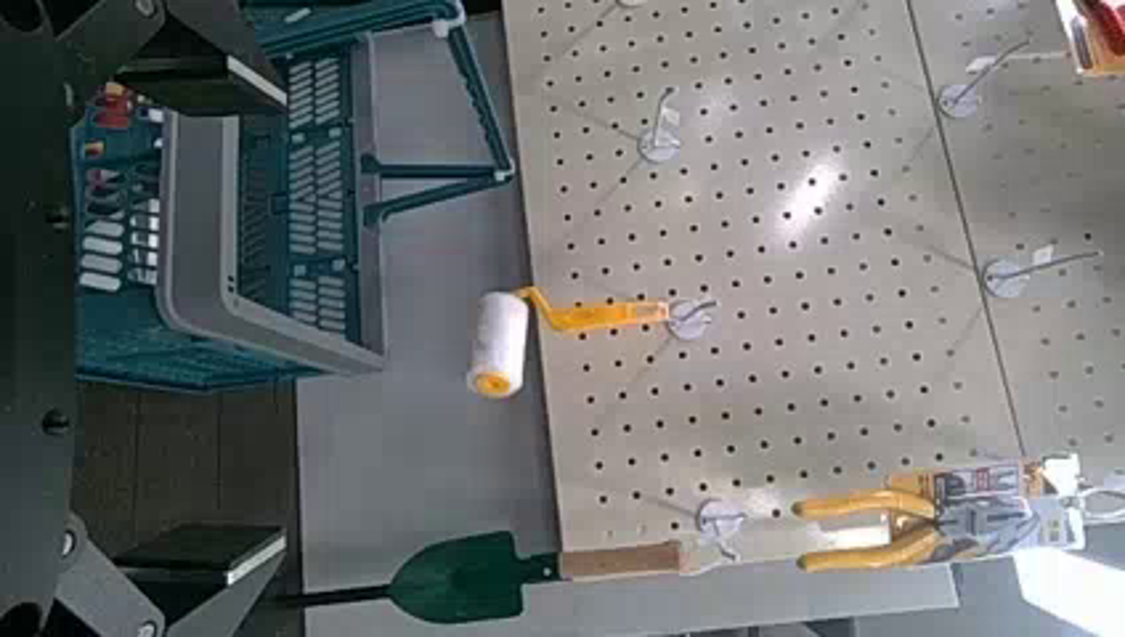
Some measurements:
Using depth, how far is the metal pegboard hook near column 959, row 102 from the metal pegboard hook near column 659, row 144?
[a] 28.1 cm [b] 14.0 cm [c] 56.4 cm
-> [a] 28.1 cm
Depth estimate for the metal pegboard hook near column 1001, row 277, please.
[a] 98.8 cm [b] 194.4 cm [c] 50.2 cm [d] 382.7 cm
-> [c] 50.2 cm
